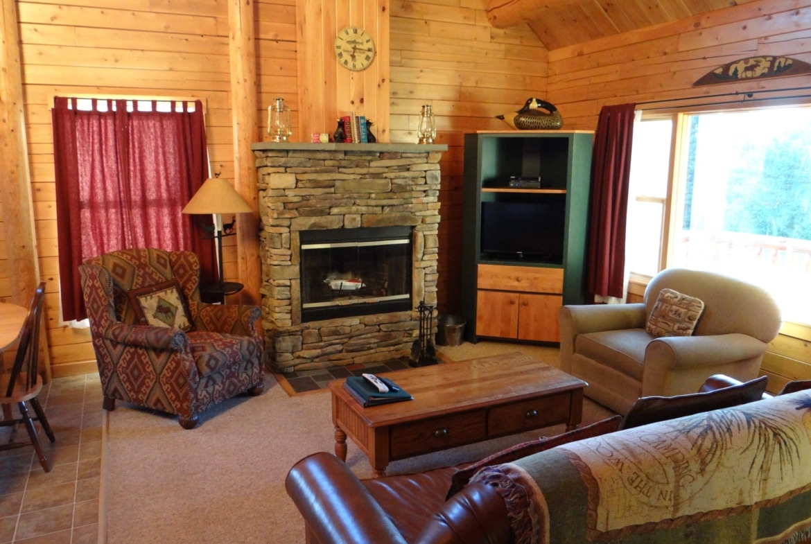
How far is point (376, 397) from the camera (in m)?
2.84
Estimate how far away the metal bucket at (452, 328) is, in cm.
526.2
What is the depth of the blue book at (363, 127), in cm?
458.6
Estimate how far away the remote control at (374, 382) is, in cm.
291.4
